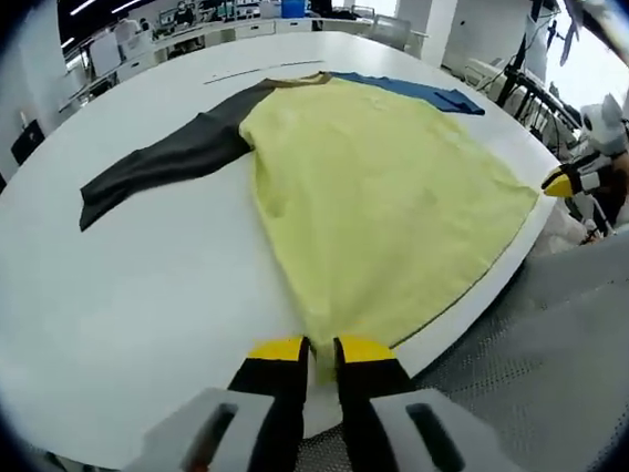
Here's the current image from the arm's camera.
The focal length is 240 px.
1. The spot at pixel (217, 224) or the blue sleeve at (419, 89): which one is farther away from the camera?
blue sleeve at (419, 89)
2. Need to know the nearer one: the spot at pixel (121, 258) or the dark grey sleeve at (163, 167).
spot at pixel (121, 258)
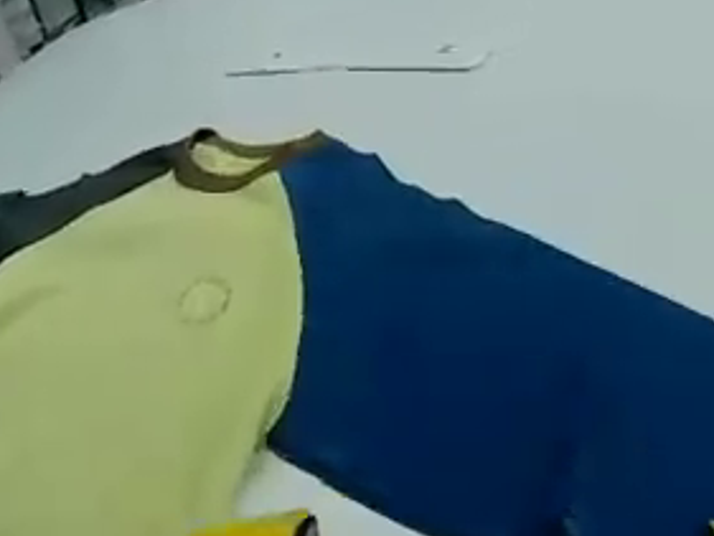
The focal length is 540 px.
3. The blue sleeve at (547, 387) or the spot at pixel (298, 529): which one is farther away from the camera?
blue sleeve at (547, 387)
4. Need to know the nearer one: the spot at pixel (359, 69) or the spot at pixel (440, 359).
spot at pixel (440, 359)
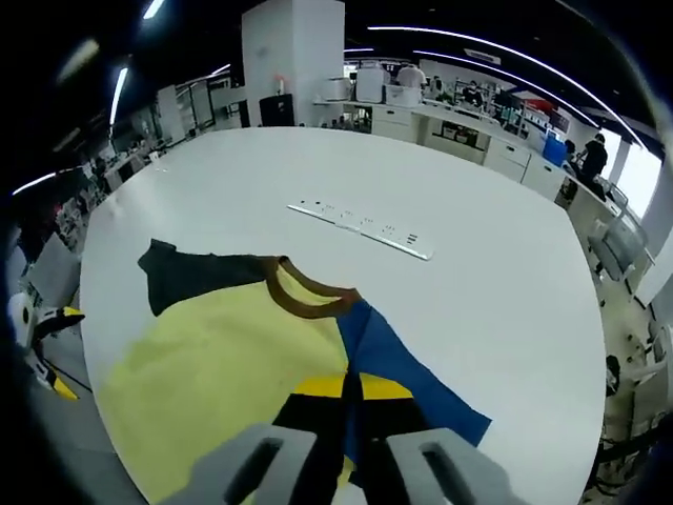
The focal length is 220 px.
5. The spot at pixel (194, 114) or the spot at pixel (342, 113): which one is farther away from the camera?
spot at pixel (194, 114)
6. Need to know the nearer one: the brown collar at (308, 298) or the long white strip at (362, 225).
brown collar
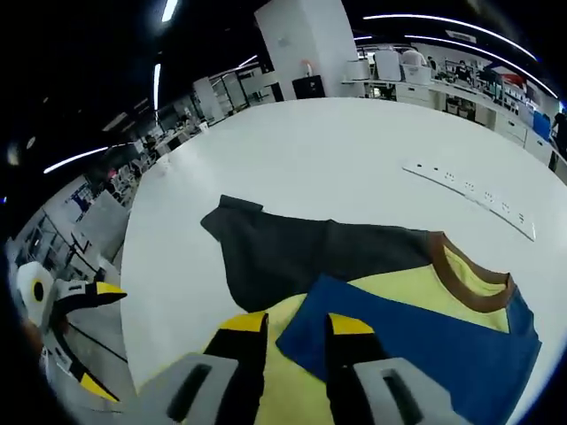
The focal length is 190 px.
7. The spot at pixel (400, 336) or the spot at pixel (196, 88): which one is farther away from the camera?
spot at pixel (196, 88)
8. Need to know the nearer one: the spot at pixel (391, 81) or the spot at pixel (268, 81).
spot at pixel (391, 81)
